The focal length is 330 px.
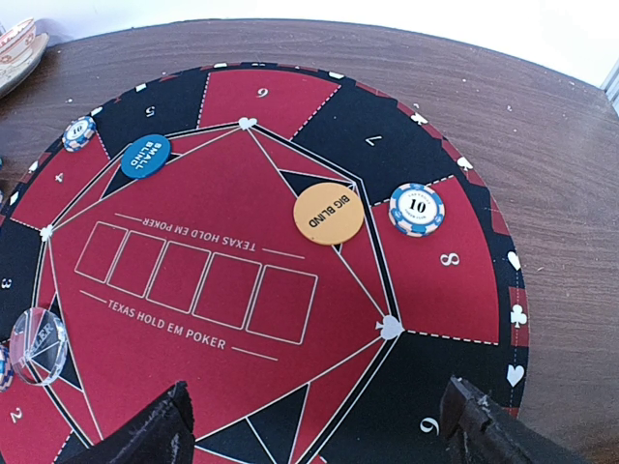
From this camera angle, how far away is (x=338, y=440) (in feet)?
0.527

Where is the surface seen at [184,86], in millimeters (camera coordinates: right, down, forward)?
(-136, -150, 304)

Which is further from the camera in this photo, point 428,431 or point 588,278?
point 588,278

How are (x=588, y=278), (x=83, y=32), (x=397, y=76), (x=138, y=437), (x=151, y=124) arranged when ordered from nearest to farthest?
(x=138, y=437) → (x=588, y=278) → (x=151, y=124) → (x=397, y=76) → (x=83, y=32)

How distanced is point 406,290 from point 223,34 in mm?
374

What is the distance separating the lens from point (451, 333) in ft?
0.619

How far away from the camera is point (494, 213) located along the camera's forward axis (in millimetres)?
230

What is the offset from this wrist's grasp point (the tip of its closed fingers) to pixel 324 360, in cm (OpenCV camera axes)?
(0.4, 2.2, 9.2)

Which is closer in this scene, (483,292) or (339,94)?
(483,292)

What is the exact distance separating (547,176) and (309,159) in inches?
8.82

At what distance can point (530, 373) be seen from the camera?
0.175 meters

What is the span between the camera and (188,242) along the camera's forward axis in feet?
0.722

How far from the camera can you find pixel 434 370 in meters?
0.178

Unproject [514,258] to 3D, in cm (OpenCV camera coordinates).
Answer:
(14.8, 2.1, 21.2)

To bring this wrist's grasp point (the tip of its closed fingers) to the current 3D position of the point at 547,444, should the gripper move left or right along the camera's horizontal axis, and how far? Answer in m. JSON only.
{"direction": "right", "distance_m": 0.051}

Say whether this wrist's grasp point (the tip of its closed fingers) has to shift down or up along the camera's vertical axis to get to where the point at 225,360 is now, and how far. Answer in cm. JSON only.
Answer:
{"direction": "down", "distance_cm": 2.4}

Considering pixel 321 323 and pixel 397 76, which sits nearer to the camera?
pixel 321 323

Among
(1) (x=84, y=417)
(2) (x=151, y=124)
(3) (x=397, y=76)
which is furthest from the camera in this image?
(3) (x=397, y=76)

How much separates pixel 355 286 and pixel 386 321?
0.097ft

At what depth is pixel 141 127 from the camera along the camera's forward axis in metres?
0.277

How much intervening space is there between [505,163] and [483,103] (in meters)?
0.082

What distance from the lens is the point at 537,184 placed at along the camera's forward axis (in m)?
0.247

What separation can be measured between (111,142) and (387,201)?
0.854 feet

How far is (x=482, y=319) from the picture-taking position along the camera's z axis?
192mm

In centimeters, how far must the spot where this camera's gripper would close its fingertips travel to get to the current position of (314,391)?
9.2

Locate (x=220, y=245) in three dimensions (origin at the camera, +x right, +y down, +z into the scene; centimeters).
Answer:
(-6.4, 1.1, 21.9)

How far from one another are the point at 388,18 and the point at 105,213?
0.407 metres
